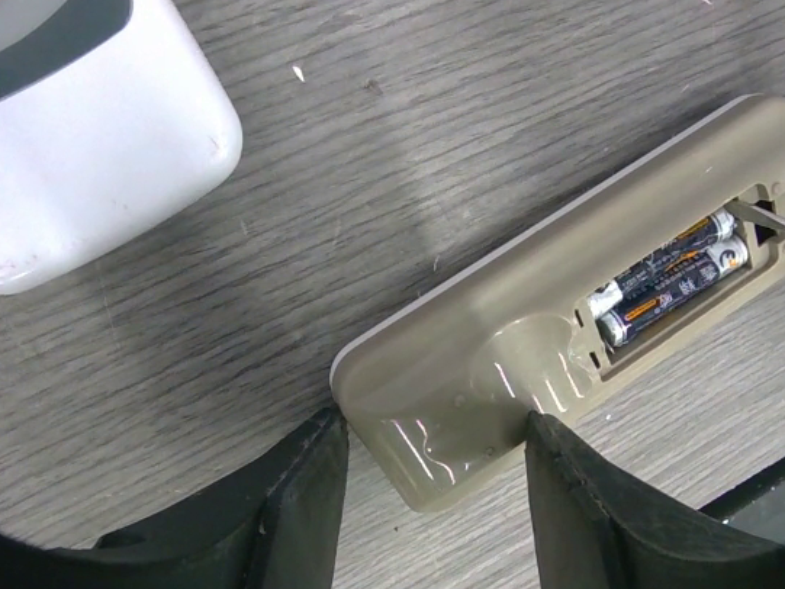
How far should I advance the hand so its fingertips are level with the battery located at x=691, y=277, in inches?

around 1.2 in

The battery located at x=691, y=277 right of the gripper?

yep

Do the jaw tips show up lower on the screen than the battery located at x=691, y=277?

yep

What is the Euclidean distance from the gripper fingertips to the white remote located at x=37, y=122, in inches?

around 3.8 in

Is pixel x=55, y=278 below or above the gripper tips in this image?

above

